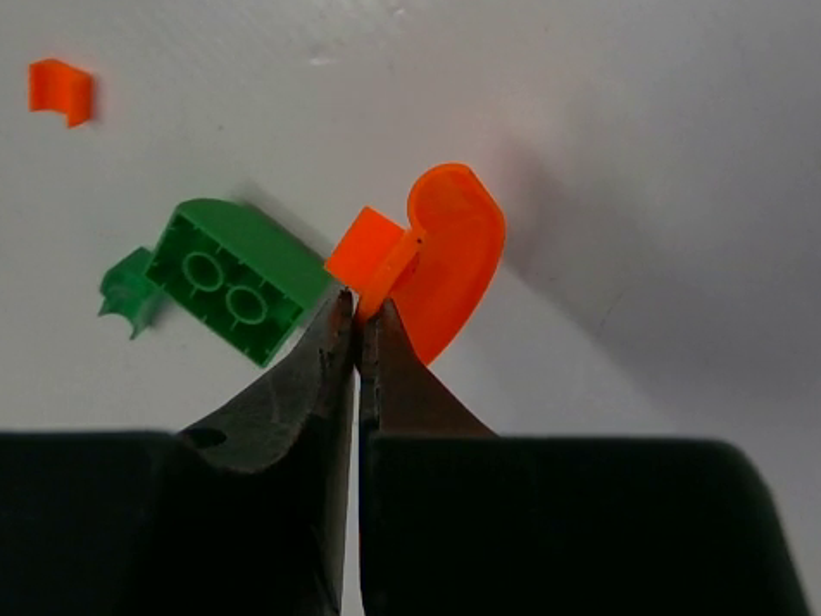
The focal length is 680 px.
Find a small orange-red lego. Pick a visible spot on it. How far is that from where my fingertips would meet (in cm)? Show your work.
Where the fingertips would meet: at (361, 310), depth ≈ 14.9 cm
Small orange-red lego: at (59, 87), depth ≈ 20.7 cm
Ahead = object depth - fingertip depth = 20.7 - 14.9 = 5.8 cm
Right of the fingertips ≈ -9.5 cm
Down from the fingertips ≈ -6.1 cm
Total distance = √(ahead² + right² + down²) = √(5.8² + (-9.5)² + (-6.1)²) = 12.7 cm
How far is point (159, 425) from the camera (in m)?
0.271
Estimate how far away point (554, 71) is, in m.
0.162
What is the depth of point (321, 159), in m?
0.194
